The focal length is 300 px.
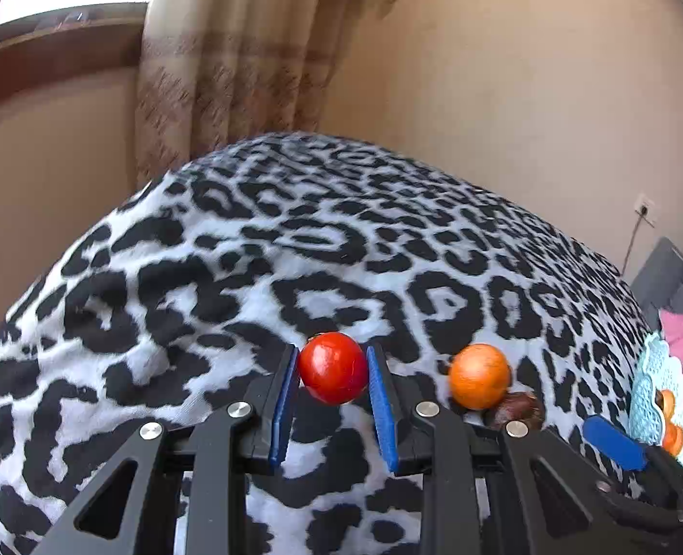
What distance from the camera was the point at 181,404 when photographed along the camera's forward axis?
0.120 meters

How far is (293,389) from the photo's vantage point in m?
0.100

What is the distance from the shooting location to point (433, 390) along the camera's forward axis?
165 mm

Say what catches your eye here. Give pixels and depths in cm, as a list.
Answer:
- red tomato [333, 368]: 11.0 cm
- spotted cloth [239, 258]: 18.5 cm

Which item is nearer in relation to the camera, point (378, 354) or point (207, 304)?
point (378, 354)

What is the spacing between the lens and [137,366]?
12.0cm

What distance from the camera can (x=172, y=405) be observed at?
0.118m

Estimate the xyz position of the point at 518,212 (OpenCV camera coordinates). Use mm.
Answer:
(296, -108, 426)

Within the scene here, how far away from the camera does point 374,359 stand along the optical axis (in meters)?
0.109

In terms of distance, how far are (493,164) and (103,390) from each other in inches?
49.69

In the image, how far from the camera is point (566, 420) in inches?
6.40

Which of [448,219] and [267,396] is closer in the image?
[267,396]

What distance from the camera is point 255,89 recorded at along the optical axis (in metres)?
0.739

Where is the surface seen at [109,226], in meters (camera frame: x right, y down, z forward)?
(-0.177, -0.039, 0.174)

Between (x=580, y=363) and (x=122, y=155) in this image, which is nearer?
(x=580, y=363)

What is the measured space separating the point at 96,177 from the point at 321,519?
2.313 feet

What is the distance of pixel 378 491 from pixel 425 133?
1.197 meters

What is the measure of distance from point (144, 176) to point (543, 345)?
767 mm
